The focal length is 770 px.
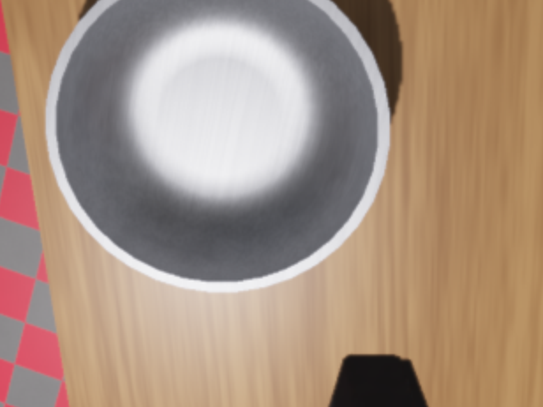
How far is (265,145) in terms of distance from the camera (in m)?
0.248

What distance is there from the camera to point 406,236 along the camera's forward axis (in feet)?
0.856

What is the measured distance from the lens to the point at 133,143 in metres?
0.248

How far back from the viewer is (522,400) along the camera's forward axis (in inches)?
11.04

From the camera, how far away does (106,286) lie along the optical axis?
0.896 ft

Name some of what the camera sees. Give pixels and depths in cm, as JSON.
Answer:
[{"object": "bowl", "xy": [217, 124], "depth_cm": 24.6}]

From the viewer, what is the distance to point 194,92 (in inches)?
9.55

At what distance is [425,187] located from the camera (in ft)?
0.836

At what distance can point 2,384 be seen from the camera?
29.2 cm
